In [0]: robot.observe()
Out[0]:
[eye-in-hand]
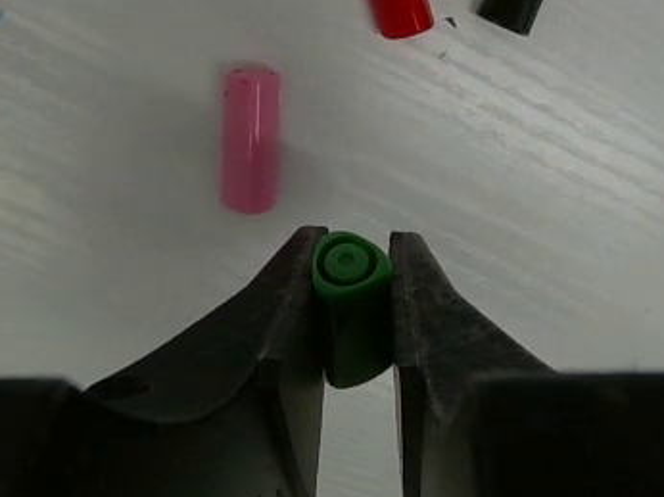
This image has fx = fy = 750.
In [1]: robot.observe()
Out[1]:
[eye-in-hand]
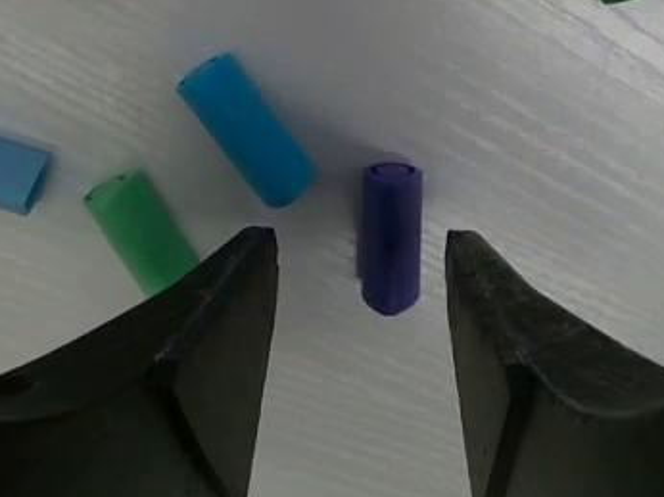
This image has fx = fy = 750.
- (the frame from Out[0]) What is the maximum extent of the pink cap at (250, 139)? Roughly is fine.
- approx. 3 cm
